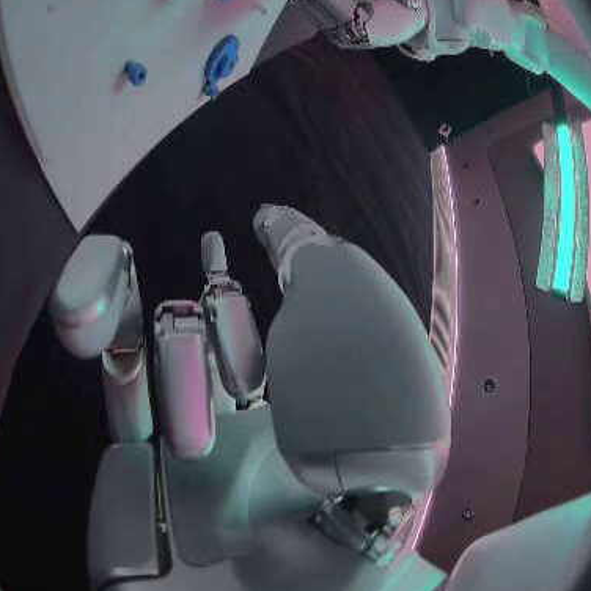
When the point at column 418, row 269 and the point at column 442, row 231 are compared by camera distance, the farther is the point at column 442, row 231.
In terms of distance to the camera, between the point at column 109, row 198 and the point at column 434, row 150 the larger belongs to the point at column 434, row 150.
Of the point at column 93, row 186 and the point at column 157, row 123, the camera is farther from the point at column 157, row 123.
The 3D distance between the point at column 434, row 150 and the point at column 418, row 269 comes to 192 centimeters.
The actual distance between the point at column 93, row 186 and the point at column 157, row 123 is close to 10 centimeters.
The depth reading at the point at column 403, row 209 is 152 centimeters.
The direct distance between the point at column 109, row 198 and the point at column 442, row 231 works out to 279 centimeters.
